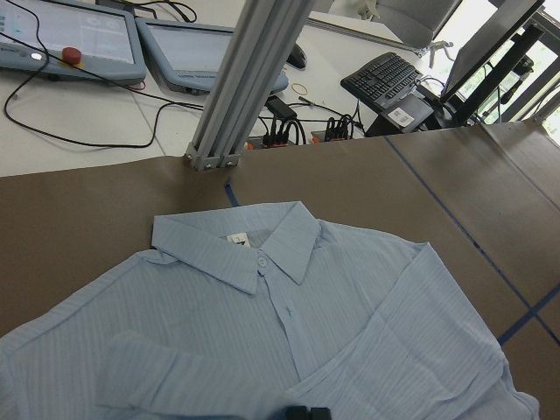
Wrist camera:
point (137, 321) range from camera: 37.3 cm
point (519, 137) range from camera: 113.4 cm
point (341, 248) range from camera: 54.8 cm
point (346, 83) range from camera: 108.9 cm
